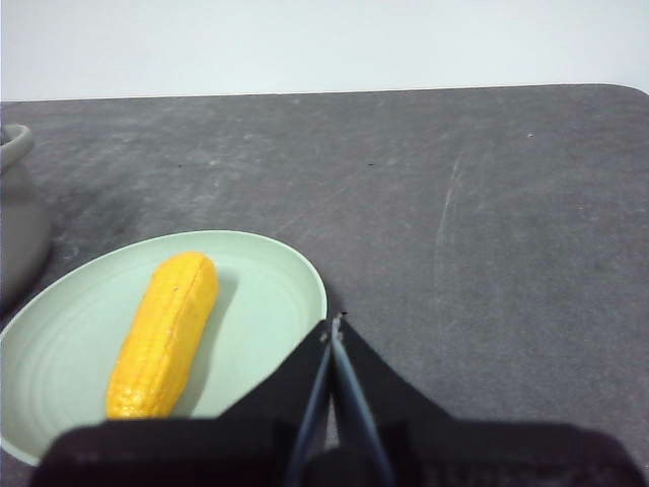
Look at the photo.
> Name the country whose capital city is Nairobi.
Kenya
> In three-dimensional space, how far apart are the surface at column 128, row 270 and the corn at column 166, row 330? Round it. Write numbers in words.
Eleven centimetres.
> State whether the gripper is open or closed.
The gripper is closed.
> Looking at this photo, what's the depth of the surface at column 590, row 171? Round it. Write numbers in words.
Forty-six centimetres.
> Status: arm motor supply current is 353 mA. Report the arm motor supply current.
The arm motor supply current is 353 mA.
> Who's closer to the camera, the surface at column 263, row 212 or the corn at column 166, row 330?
The corn at column 166, row 330.
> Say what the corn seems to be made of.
glossy plastic
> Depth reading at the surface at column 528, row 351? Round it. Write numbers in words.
Twenty-eight centimetres.
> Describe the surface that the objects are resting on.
a dark grey, scratched tabletop
